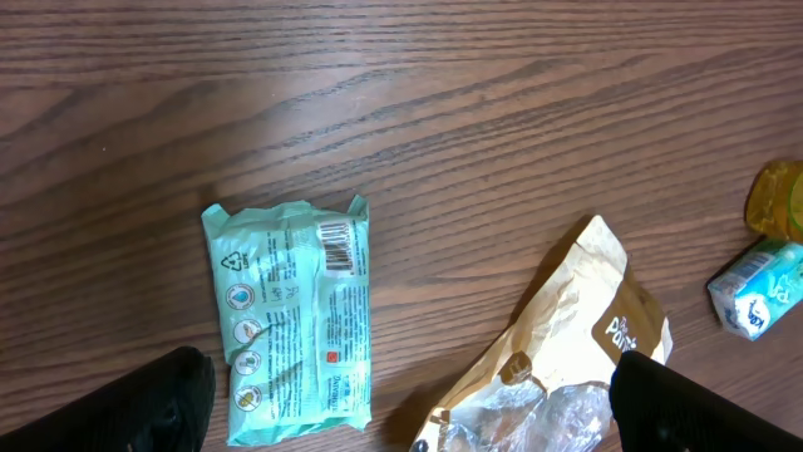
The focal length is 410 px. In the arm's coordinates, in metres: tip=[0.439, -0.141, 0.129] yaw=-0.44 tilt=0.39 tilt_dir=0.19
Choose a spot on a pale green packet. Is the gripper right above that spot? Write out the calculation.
Pale green packet: at (289, 250)
Spot straight below the gripper: (327, 245)
Gap right in the picture ~ -0.018 m
Gap up in the picture ~ -0.001 m
Picture right, in the arm's axes = (cos(yaw), sin(yaw)) = (cos(-0.44), sin(-0.44)) = (0.905, -0.426)
Picture up, in the arm's axes = (-sin(yaw), cos(yaw)) = (0.426, 0.905)
Move = gap right * picture right + gap up * picture up = -0.018 * (0.905, -0.426) + (-0.001) * (0.426, 0.905) = (-0.017, 0.007) m
Goal = tip + move = (0.439, -0.141) + (-0.017, 0.007) = (0.422, -0.134) m
Length of the move = sqrt((-0.017)**2 + 0.007**2) = 0.018 m
Lined up (within 0.02 m)? 0.018 < 0.02, so yes
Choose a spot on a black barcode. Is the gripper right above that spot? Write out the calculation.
Black barcode: at (335, 231)
Spot straight below the gripper: (327, 245)
Gap right in the picture ~ 0.004 m
Gap up in the picture ~ 0.006 m
Picture right, in the arm's axes = (cos(yaw), sin(yaw)) = (cos(-0.44), sin(-0.44)) = (0.905, -0.426)
Picture up, in the arm's axes = (-sin(yaw), cos(yaw)) = (0.426, 0.905)
Move = gap right * picture right + gap up * picture up = 0.004 * (0.905, -0.426) + 0.006 * (0.426, 0.905) = (0.006, 0.004) m
Goal = tip + move = (0.439, -0.141) + (0.006, 0.004) = (0.445, -0.137) m
Length of the move = sqrt(0.006**2 + 0.004**2) = 0.007 m
Lined up (within 0.02 m)? 0.007 < 0.02, so yes
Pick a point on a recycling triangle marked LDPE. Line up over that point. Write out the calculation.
Recycling triangle marked LDPE: at (232, 261)
Spot straight below the gripper: (327, 245)
Gap right in the picture ~ -0.044 m
Gap up in the picture ~ -0.004 m
Picture right, in the arm's axes = (cos(yaw), sin(yaw)) = (cos(-0.44), sin(-0.44)) = (0.905, -0.426)
Picture up, in the arm's axes = (-sin(yaw), cos(yaw)) = (0.426, 0.905)
Move = gap right * picture right + gap up * picture up = -0.044 * (0.905, -0.426) + (-0.004) * (0.426, 0.905) = (-0.042, 0.015) m
Goal = tip + move = (0.439, -0.141) + (-0.042, 0.015) = (0.397, -0.126) m
Length of the move = sqrt((-0.042)**2 + 0.015**2) = 0.045 m
Lined up to begin with (within 0.02 m)? 0.045 >= 0.02, so no
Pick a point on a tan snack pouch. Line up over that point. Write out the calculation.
Tan snack pouch: at (525, 406)
Spot straight below the gripper: (327, 245)
Gap right in the picture ~ 0.122 m
Gap up in the picture ~ -0.115 m
Picture right, in the arm's axes = (cos(yaw), sin(yaw)) = (cos(-0.44), sin(-0.44)) = (0.905, -0.426)
Picture up, in the arm's axes = (-sin(yaw), cos(yaw)) = (0.426, 0.905)
Move = gap right * picture right + gap up * picture up = 0.122 * (0.905, -0.426) + (-0.115) * (0.426, 0.905) = (0.061, -0.156) m
Goal = tip + move = (0.439, -0.141) + (0.061, -0.156) = (0.500, -0.297) m
Length of the move = sqrt(0.061**2 + (-0.156)**2) = 0.168 m
Lined up to begin with (within 0.02 m)? 0.168 >= 0.02, so no
